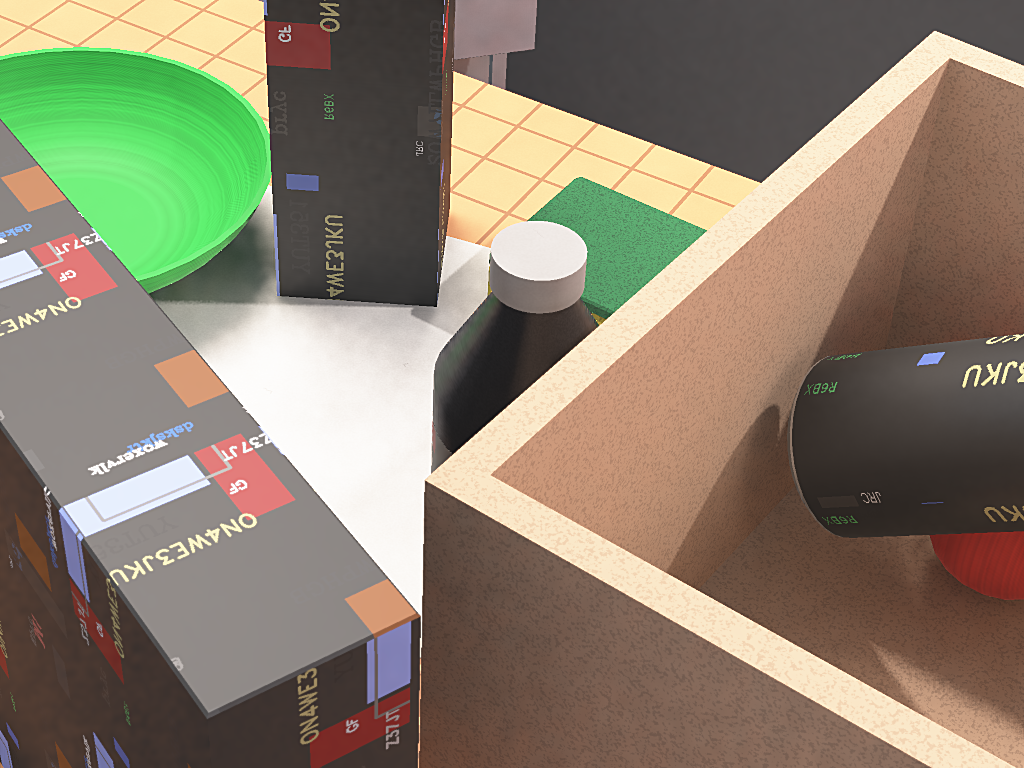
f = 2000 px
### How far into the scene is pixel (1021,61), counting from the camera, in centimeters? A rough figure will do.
217 cm

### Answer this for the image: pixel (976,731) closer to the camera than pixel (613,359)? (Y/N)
N

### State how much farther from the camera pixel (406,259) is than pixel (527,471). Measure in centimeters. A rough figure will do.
28 cm

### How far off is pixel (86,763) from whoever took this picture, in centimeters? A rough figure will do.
56 cm

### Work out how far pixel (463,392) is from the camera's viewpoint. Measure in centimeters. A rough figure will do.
64 cm

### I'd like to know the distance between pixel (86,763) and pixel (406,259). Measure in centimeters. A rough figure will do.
34 cm

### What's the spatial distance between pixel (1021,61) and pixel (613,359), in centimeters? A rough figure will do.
169 cm

